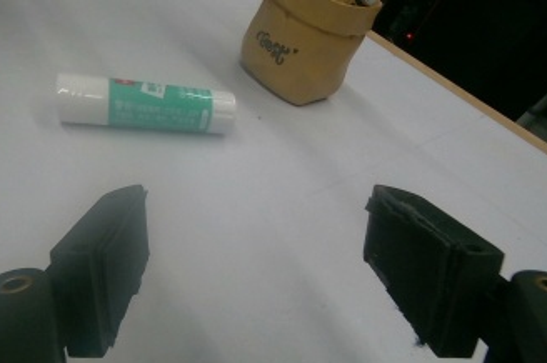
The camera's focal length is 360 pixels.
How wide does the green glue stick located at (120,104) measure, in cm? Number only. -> 2.4
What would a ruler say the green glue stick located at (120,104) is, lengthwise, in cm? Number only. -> 9.4
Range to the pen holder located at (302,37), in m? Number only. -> 0.243
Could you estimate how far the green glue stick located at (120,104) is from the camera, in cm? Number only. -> 19.0
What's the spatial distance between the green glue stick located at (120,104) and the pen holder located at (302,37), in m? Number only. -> 0.133
